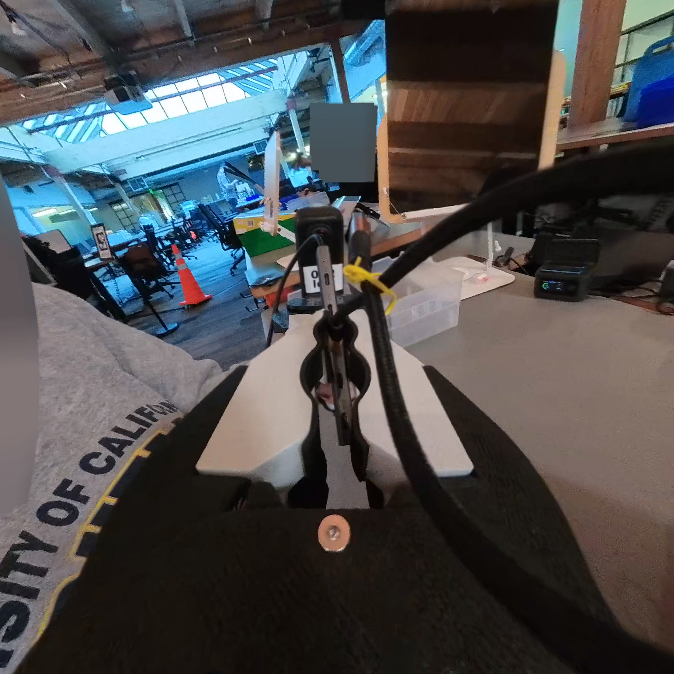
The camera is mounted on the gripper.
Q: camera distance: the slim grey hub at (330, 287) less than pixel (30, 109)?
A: yes
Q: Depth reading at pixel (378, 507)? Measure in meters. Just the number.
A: 0.289
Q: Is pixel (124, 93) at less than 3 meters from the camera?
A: no
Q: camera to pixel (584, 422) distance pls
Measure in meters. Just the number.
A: 0.311
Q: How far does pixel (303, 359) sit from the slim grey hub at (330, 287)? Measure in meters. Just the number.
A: 0.080
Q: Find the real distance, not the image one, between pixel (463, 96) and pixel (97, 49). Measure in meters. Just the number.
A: 5.903
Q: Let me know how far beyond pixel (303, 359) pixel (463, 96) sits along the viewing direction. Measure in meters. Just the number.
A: 0.427
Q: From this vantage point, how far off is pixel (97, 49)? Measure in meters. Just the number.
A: 3.826
